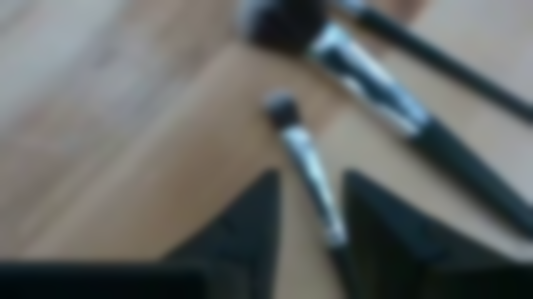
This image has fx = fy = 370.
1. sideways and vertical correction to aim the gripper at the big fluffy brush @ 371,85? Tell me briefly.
0.9 inches right and 0.9 inches up, then it's aligned.
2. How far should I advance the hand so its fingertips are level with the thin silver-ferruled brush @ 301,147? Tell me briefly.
0.8 inches more.
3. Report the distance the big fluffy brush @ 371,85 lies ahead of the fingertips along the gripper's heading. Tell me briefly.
1.3 inches forward.
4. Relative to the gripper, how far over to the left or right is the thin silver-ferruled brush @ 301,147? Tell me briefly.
My estimate is 0.1 inches left.
